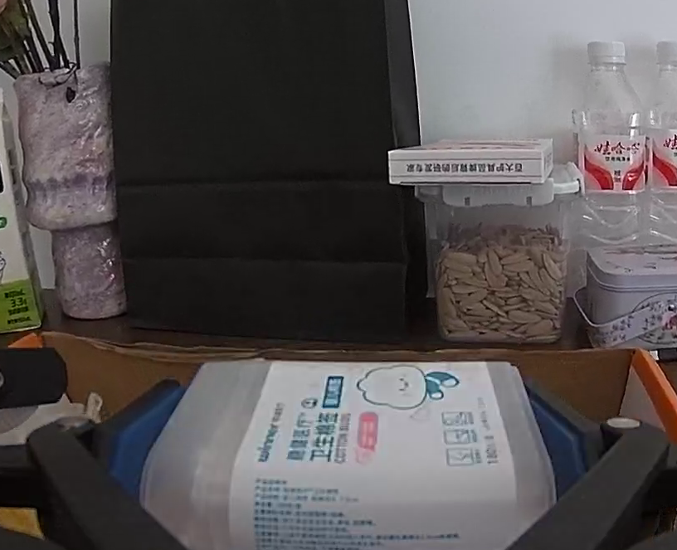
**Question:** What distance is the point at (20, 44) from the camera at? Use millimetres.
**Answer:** Roughly 498mm.

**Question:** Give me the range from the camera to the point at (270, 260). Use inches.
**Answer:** Roughly 19.4in.

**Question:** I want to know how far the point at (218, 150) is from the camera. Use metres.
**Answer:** Roughly 0.483m.

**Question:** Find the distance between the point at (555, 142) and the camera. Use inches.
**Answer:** Roughly 20.1in.

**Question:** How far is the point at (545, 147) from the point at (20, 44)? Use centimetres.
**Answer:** Roughly 47.1cm.

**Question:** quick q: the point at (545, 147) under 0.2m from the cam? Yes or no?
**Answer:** No.

